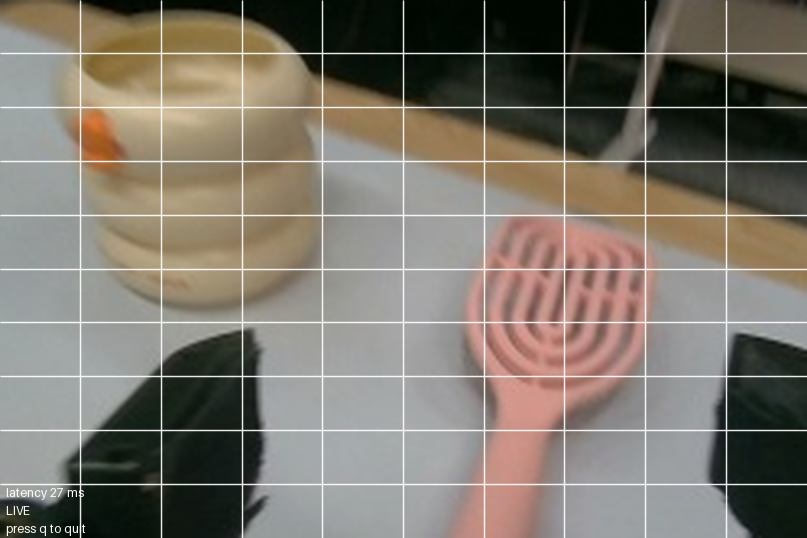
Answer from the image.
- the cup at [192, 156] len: 5 inches
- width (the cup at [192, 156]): 4 inches
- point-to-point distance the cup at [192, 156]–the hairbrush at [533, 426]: 6 inches
